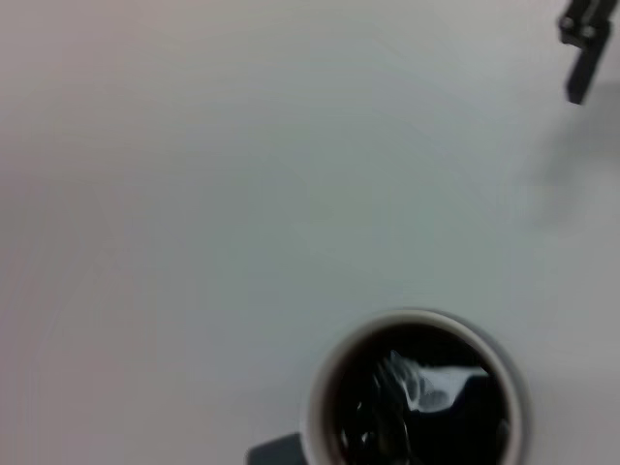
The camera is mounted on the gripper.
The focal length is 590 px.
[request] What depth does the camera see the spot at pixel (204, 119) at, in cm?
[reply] The depth is 38.5 cm.
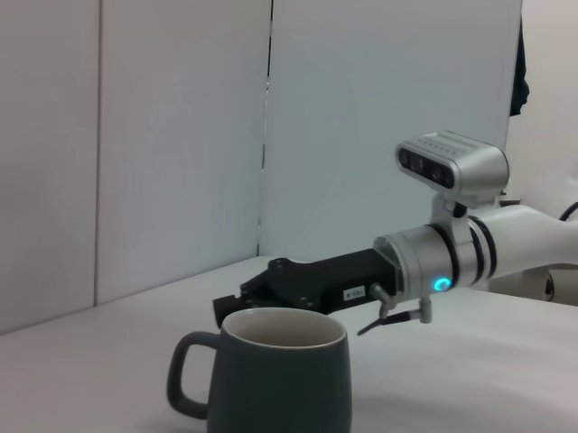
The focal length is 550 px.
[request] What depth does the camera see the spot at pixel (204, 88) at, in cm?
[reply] The depth is 80.4 cm.
